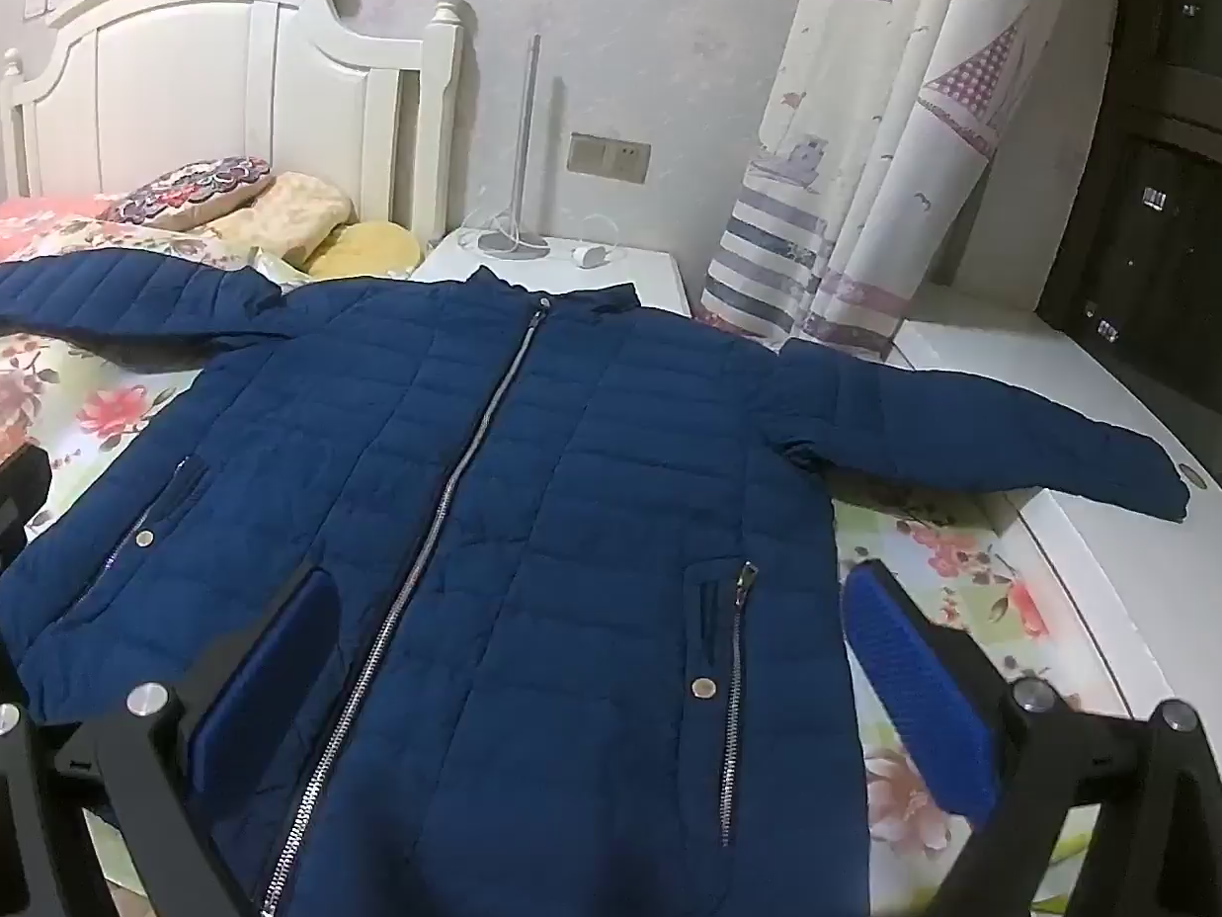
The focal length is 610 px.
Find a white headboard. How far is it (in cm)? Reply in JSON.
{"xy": [190, 57], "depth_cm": 109.2}
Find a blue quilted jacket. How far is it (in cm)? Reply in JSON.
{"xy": [541, 744], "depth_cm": 24.3}
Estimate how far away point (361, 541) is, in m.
0.336
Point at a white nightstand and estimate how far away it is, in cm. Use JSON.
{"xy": [651, 272], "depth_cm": 125.7}
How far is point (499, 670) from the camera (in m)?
0.277
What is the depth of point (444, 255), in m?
1.218
